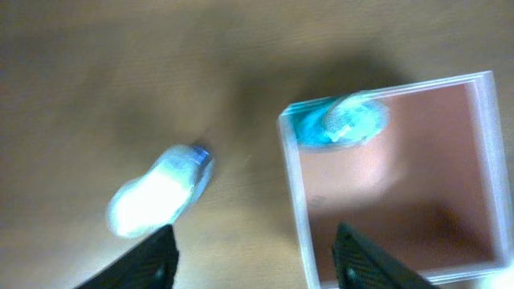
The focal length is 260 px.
how far ahead of the gripper tips is the blue Listerine bottle located at (154, 197) along its axis
A: 11 in
B: 4 in
C: 6 in
B
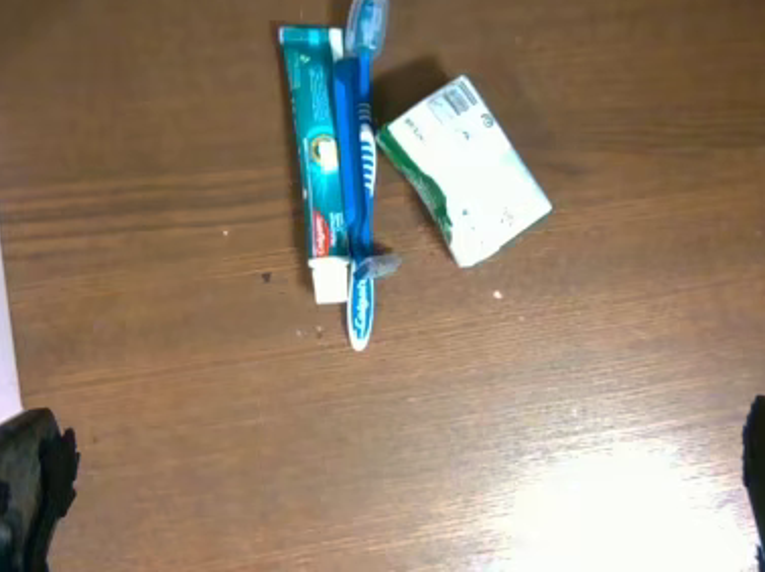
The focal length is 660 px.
how far ahead of the gripper tips is the green-and-white packet along its axis
A: 4 in
B: 14 in
C: 6 in
D: 10 in
D
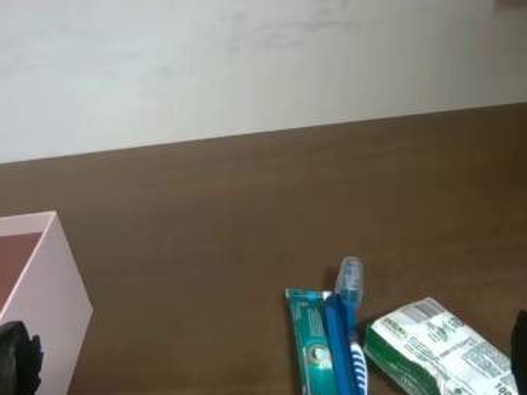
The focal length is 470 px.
how far ahead of the gripper tips is the teal toothpaste tube located at (307, 300) along its axis
A: 1 in
B: 4 in
C: 8 in
D: 3 in
C
